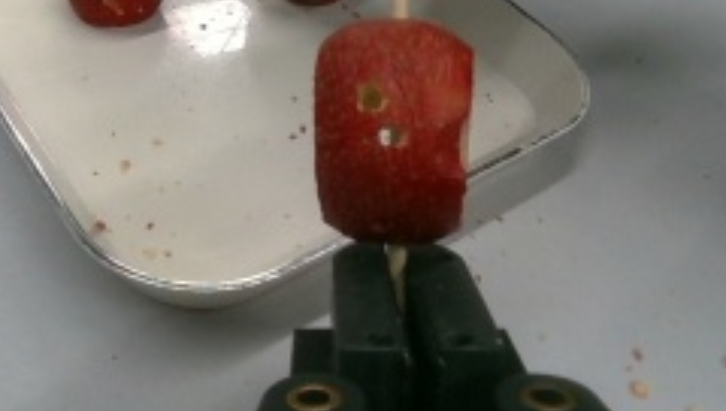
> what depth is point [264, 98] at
Estimated at 18.4 centimetres.
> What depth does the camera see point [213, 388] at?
Estimated at 13.0 centimetres.
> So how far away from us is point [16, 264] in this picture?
I'd say 13.7 centimetres.
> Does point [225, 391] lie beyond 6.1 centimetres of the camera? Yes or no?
yes
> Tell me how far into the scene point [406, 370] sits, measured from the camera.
About 7.5 centimetres from the camera.
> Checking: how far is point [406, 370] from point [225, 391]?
About 6.6 centimetres.
